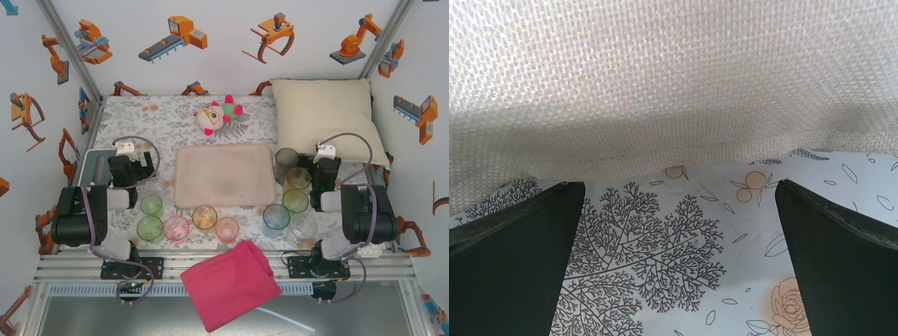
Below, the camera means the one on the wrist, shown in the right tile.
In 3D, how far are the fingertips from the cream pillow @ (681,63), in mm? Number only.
82
